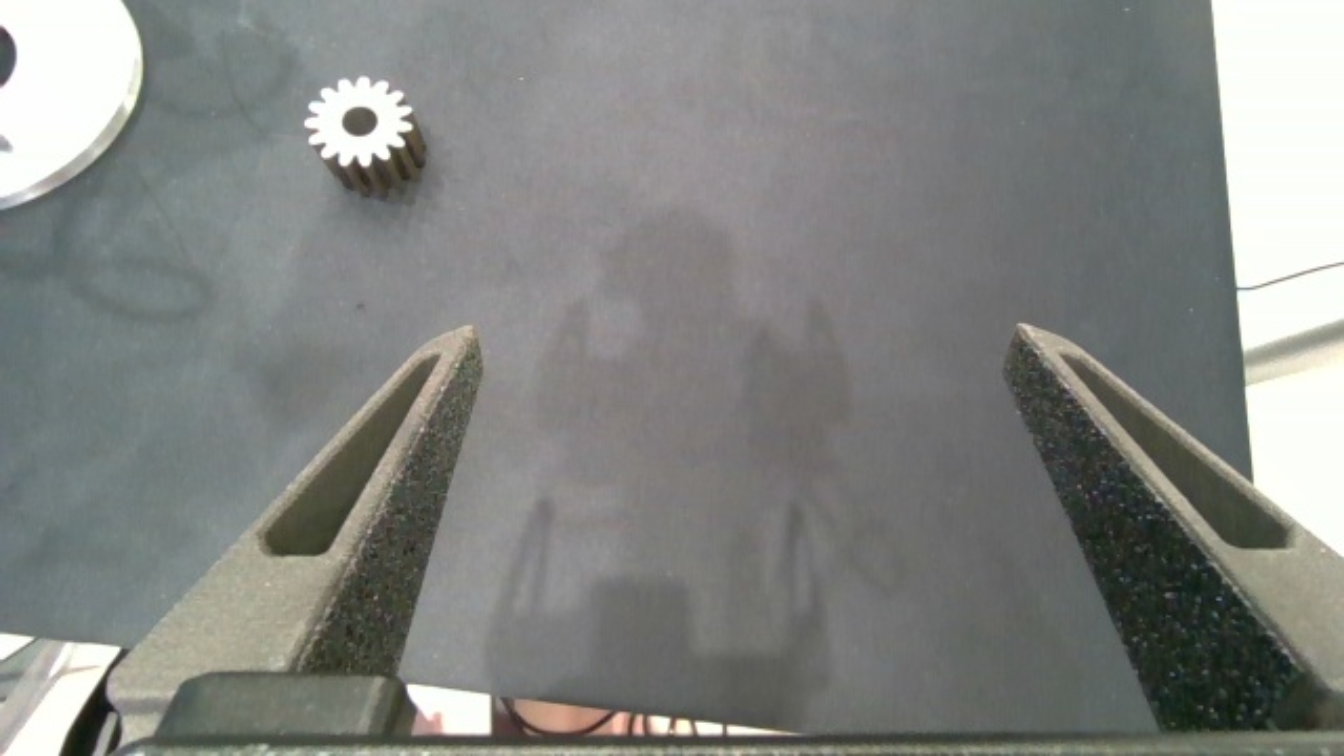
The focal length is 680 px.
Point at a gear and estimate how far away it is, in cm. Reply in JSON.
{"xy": [366, 139], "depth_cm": 27.6}
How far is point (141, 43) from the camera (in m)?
0.30
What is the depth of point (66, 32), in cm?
29.4
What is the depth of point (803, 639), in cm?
27.0
